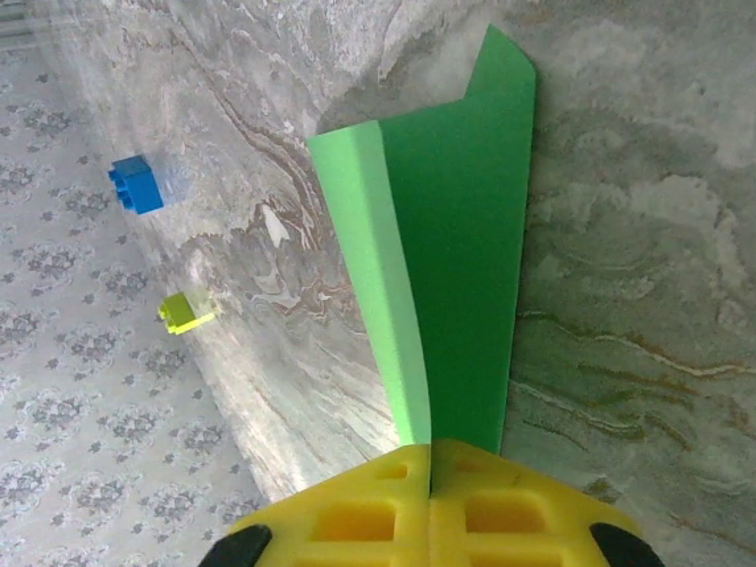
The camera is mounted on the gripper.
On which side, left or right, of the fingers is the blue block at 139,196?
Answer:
Left.
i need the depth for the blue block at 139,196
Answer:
~37.5 cm.
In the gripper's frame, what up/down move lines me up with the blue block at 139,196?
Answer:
Down by 3.7 cm.
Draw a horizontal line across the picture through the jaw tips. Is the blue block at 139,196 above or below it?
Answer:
Above.
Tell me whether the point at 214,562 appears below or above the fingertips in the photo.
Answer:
Below.
